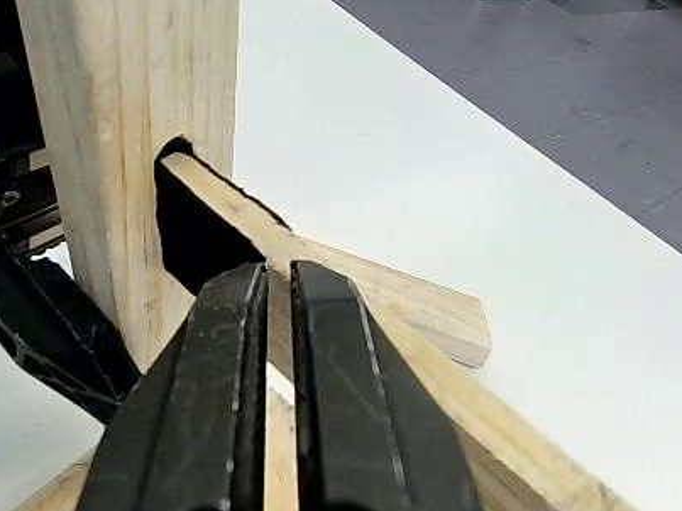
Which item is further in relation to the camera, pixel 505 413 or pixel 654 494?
pixel 654 494

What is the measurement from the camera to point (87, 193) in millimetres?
115

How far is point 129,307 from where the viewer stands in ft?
0.415

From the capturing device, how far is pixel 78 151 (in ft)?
0.356

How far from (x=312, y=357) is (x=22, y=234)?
0.412 ft

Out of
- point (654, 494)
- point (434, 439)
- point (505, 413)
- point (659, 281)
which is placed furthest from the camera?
point (659, 281)

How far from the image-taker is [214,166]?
117mm

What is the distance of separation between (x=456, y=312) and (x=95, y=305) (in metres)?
0.227

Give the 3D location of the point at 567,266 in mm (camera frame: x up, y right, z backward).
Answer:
(-8, 167, -405)

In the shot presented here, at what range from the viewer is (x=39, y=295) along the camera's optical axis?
129mm

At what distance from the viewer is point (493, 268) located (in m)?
0.383

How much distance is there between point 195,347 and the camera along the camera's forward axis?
0.066m

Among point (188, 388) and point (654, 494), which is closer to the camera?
point (188, 388)

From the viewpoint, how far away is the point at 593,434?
1.026 feet

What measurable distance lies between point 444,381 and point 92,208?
8.7 cm

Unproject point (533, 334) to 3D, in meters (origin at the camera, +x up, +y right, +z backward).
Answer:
(-0.051, 0.123, -0.350)

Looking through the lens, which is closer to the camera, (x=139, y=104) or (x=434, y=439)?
(x=434, y=439)

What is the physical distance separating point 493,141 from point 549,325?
21.4cm

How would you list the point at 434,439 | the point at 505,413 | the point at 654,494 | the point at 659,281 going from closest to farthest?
the point at 434,439, the point at 505,413, the point at 654,494, the point at 659,281

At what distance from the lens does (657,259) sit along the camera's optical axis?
0.440 meters

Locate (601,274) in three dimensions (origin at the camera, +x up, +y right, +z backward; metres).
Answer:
(-0.014, 0.192, -0.409)

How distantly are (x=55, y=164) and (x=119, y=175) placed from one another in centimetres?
2.5
